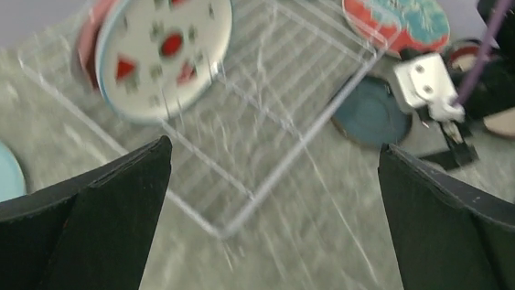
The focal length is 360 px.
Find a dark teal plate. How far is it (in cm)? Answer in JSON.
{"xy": [370, 118], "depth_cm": 57.0}
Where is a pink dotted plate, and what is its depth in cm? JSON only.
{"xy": [98, 13], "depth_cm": 36.2}
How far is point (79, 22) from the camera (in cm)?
56.7
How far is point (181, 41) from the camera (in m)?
0.461
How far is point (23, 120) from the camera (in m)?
0.466
